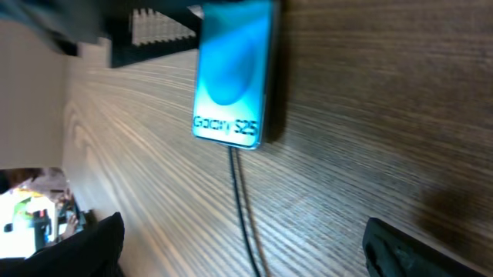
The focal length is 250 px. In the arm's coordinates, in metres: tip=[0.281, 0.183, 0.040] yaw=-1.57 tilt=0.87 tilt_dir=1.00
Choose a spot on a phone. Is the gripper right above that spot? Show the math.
Phone: pixel (239, 35)
Going straight down, the gripper lands at: (316, 203)
Gap right in the picture ≈ -0.045 m
Gap up in the picture ≈ 0.098 m
Picture right, in the arm's axes = (cos(yaw), sin(yaw)) = (cos(-1.57), sin(-1.57)) = (0.001, -1.000)
Picture up, in the arm's axes = (-sin(yaw), cos(yaw)) = (1.000, 0.001)
Move = gap right × picture right + gap up × picture up = -0.045 × (0.001, -1.000) + 0.098 × (1.000, 0.001) = (0.098, 0.045) m
Target = tip + move = (0.281, 0.183) + (0.098, 0.045) = (0.379, 0.228) m
Distance to move = √(0.098² + 0.045²) = 0.108 m
Lined up (within 0.02 m)? 0.108 ≥ 0.02, so no
